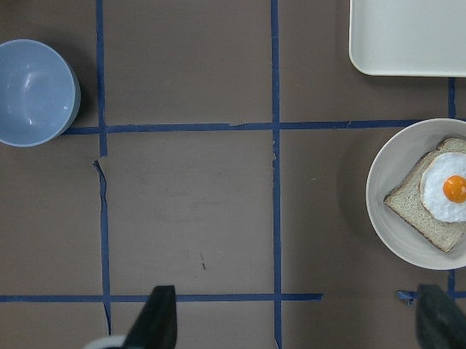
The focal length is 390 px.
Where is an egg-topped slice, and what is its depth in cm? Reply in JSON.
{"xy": [456, 188], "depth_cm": 50.8}
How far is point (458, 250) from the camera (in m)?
0.529
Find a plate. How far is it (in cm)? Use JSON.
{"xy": [417, 139], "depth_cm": 52.8}
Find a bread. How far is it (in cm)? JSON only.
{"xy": [444, 235], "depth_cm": 52.0}
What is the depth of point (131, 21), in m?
0.541
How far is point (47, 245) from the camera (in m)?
0.551
